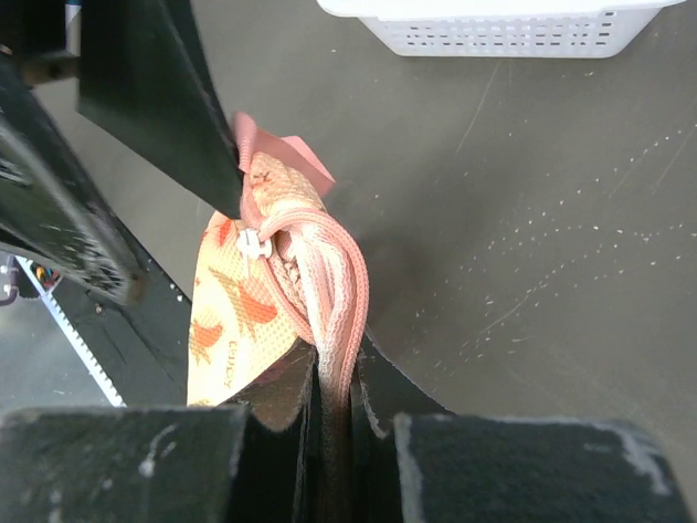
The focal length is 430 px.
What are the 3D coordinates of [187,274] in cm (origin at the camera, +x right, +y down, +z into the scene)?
(-16.4, 1.3, 43.8)

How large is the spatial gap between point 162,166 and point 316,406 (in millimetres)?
117

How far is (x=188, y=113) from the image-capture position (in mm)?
139

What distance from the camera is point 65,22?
0.154 m

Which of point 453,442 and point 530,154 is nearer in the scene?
point 453,442

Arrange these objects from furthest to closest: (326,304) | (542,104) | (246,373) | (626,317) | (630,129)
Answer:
(542,104), (630,129), (626,317), (246,373), (326,304)

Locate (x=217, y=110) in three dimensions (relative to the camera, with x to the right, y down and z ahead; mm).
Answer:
(-42, -49, 140)

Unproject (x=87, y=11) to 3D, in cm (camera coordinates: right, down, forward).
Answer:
(-8.2, -7.9, 13.6)

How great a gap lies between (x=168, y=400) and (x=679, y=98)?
1.627 ft

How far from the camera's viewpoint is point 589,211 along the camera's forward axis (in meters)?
0.323

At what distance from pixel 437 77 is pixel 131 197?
355 mm

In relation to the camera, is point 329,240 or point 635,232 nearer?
point 329,240

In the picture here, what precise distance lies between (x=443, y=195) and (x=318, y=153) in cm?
13.0

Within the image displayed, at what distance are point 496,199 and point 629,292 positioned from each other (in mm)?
117

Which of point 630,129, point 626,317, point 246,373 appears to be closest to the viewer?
point 246,373

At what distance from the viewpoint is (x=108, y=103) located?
5.95 inches

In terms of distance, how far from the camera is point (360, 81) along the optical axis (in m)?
0.419

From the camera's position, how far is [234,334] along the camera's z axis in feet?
0.638

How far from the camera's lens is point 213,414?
0.034 metres

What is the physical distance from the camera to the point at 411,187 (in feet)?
1.235

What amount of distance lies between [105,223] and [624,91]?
0.379 m

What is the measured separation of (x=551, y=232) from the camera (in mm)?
329

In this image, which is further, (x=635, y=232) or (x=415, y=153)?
(x=415, y=153)
